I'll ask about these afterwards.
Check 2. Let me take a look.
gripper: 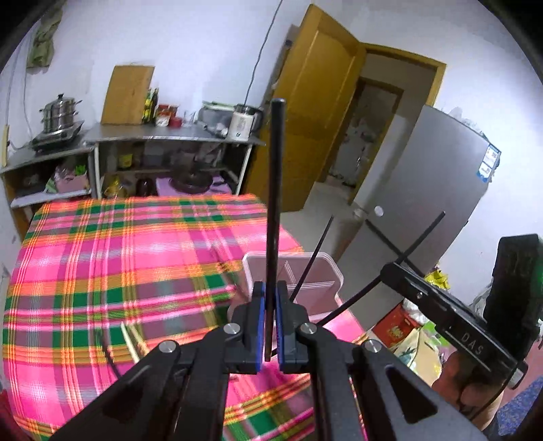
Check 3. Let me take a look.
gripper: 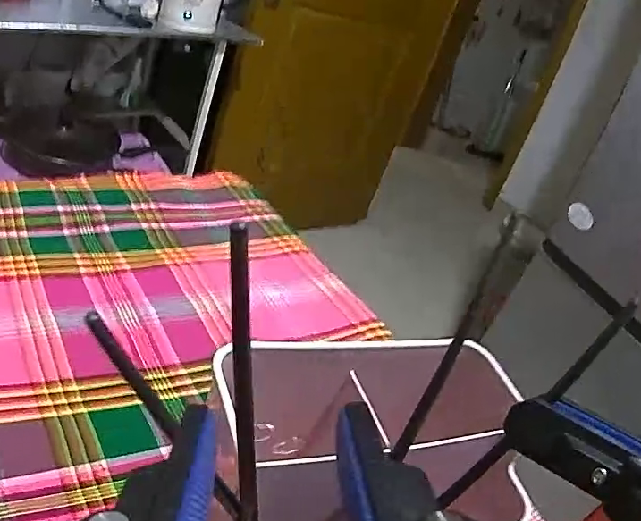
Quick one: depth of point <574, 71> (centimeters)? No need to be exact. 253 centimetres.
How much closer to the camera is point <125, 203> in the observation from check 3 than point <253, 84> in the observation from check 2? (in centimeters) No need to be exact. 88 centimetres.
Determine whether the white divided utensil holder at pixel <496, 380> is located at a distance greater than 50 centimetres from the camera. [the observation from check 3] No.
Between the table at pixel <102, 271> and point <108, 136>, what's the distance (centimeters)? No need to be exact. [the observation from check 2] 94 centimetres.
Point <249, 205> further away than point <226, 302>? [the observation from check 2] Yes.
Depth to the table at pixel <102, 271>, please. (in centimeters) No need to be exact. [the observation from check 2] 31 centimetres.
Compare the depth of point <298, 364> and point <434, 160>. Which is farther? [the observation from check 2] Point <434, 160>.
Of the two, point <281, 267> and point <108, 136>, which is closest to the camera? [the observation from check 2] Point <281, 267>.
